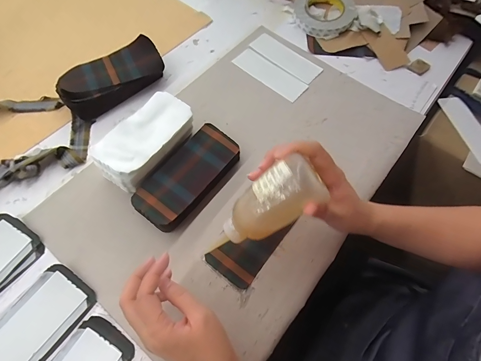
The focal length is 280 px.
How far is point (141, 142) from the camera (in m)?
0.389
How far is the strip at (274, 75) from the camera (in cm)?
53.4
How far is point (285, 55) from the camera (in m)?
0.546
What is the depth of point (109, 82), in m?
0.456
